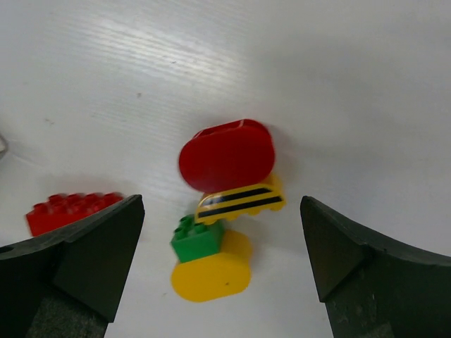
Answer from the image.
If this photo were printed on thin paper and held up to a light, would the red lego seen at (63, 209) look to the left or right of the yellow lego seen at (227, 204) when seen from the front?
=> left
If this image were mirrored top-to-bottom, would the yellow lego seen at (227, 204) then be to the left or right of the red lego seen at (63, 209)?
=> right
